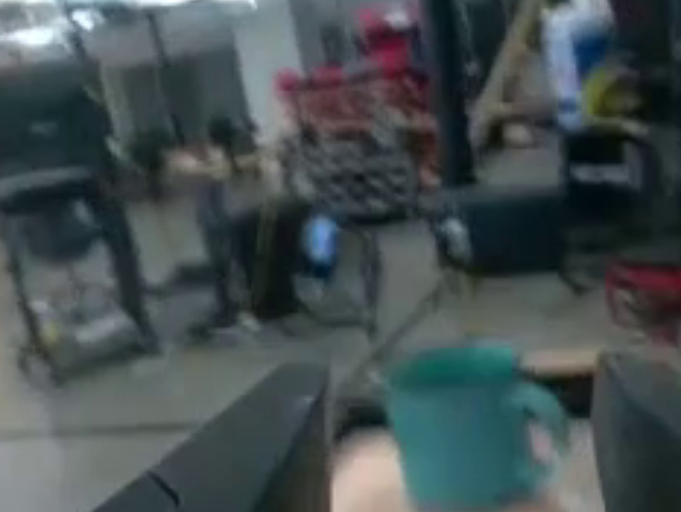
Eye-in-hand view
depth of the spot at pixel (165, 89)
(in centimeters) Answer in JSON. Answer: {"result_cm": 464}
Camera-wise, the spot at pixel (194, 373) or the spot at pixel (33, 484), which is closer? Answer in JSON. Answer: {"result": "spot at pixel (33, 484)"}
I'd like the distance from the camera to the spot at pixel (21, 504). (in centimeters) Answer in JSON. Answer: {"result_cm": 268}
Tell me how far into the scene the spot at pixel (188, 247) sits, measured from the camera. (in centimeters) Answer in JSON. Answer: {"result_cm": 442}
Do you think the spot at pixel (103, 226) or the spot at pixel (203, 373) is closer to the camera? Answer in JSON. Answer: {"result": "spot at pixel (203, 373)"}
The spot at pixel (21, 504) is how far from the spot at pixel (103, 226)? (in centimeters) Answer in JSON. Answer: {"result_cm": 159}
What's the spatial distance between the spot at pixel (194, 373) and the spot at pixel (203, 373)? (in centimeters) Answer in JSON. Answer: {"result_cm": 4}
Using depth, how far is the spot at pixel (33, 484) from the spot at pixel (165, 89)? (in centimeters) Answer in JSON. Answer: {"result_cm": 237}
